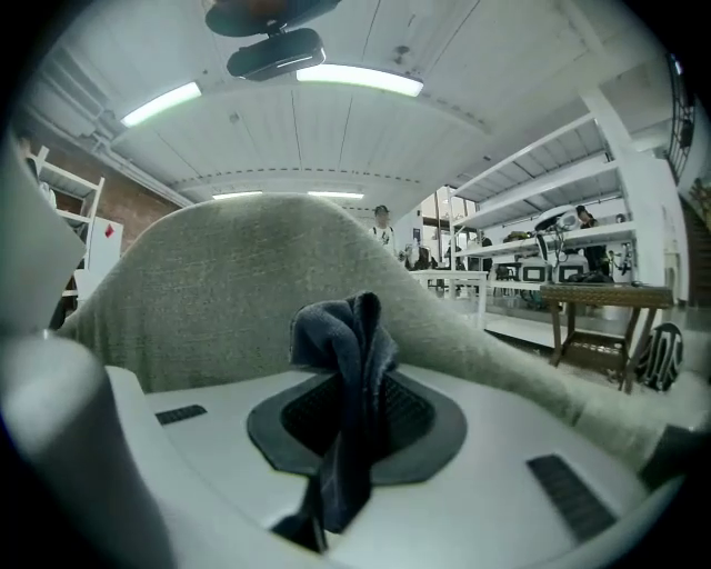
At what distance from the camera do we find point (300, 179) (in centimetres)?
302.4

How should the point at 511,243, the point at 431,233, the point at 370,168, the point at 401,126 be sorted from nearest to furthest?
the point at 511,243, the point at 401,126, the point at 370,168, the point at 431,233

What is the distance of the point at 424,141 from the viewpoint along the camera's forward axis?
7.193 feet

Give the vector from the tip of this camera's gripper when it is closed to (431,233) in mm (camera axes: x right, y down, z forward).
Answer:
(2643, -1718, 5673)

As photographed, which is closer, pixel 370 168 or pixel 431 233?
pixel 370 168

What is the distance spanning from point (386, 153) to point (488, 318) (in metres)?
3.092

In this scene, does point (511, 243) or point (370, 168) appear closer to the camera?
point (511, 243)

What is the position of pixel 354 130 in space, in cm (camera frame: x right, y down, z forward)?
(-7.4, -224.8, 204.5)

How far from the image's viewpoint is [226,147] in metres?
1.932

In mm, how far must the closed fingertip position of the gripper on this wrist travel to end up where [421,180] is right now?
4294

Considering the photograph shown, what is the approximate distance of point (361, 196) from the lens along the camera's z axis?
3637mm

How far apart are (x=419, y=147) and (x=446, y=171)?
996 mm

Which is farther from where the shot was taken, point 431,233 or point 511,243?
point 431,233

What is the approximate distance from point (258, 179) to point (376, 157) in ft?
7.823

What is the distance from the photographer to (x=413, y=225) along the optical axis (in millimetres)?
5559

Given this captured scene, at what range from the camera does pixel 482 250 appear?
64.11 inches

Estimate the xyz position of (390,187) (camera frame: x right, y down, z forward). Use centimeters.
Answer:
(69.0, -207.0, 346.9)

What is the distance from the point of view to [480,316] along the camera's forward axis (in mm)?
1556

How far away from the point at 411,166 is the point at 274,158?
2636mm

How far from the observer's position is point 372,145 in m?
2.369

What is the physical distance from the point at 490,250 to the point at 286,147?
3.369m

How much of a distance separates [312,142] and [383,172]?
1.586 meters

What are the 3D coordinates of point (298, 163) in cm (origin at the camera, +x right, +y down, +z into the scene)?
(-119.6, -224.2, 277.8)

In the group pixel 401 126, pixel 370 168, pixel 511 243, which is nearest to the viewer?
pixel 511 243

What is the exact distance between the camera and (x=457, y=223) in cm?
200.7
